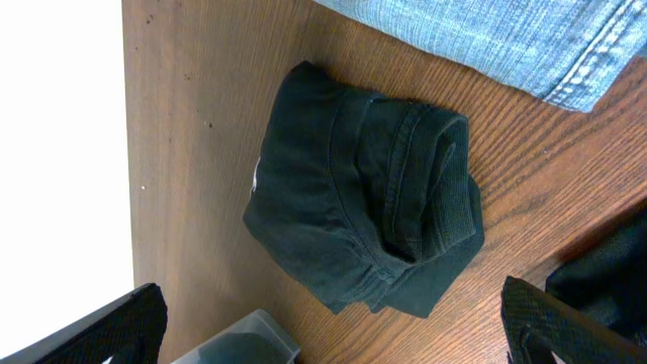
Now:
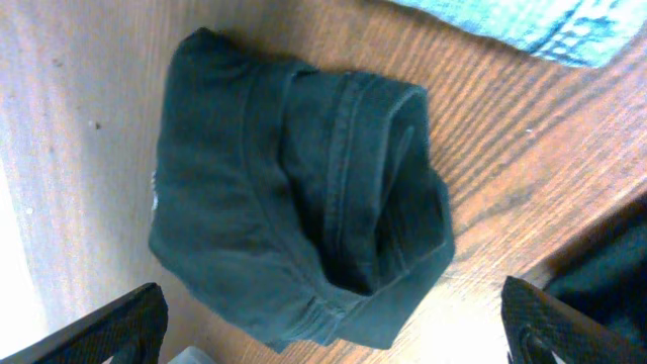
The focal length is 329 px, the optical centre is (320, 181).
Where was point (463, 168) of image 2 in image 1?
[494, 176]
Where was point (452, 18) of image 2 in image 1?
[486, 73]
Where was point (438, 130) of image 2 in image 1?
[476, 147]
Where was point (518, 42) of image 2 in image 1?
[531, 92]
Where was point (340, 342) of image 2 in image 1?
[387, 310]
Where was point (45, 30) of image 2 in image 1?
[183, 53]
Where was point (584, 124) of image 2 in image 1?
[588, 150]
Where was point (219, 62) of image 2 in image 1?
[317, 88]
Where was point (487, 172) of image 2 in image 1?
[512, 181]
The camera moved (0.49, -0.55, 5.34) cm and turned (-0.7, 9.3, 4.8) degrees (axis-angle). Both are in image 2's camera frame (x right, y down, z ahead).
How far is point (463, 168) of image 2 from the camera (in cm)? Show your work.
Same point in image 1: (494, 176)
Lens distortion: small
With the camera's turn undone = (494, 176) rotated by (0.7, -9.3, -4.8) degrees = (430, 161)
Shift in x = 430 - 463 = -33 px
Pixels from centre = 430 - 320 = 110 px
Depth = (focal length * move right - pixels from centre * move ahead) / shift = (329 * 0.49 - 110 * 5.34) / (-33) = (161.21 - 587.4) / (-33) = -426.19 / (-33) = 12.9 cm
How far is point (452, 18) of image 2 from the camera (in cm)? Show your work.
Same point in image 1: (486, 73)
Lens distortion: small
With the camera's turn undone = (486, 73) rotated by (0.7, -9.3, -4.8) degrees = (415, 65)
Shift in y = 65 - 18 = 47 px
Pixels from centre = 65 - 181 = -116 px
Depth = (focal length * move down - pixels from centre * move ahead) / shift = (329 * (-0.55) - (-116) * 5.34) / 47 = (-180.95 - (-619.44)) / 47 = 438.49 / 47 = 9.3 cm
